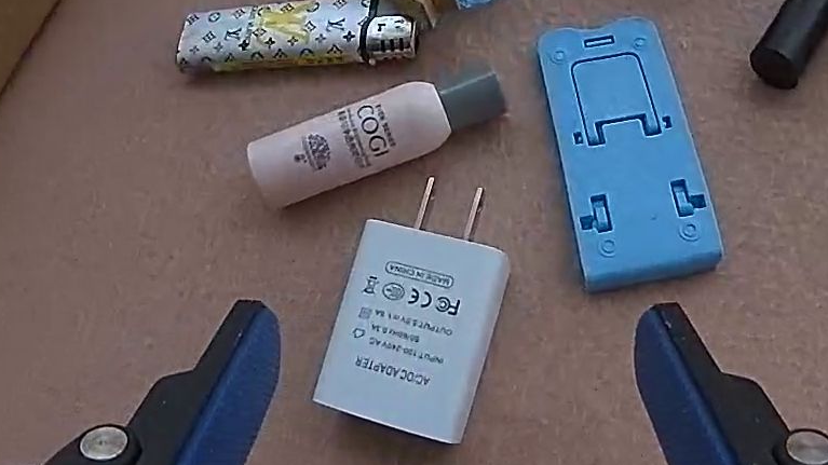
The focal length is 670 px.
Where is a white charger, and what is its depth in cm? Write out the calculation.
Position in the image: (418, 313)
Edges: (348, 282), (494, 325)
Size in pixels = sqrt((494 - 348)^2 + (325 - 282)^2) = 152 px
Real size ≈ 3.5 cm
Distance from the camera = focal length * real size / size in pixels = 670 * 3.5 / 152 = 15.4 cm
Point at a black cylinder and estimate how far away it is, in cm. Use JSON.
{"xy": [808, 11], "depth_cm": 17.5}
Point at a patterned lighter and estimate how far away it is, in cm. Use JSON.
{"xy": [345, 26], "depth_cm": 20.0}
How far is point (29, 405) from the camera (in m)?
0.172
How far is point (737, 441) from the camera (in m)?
0.074
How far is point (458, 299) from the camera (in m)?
0.149
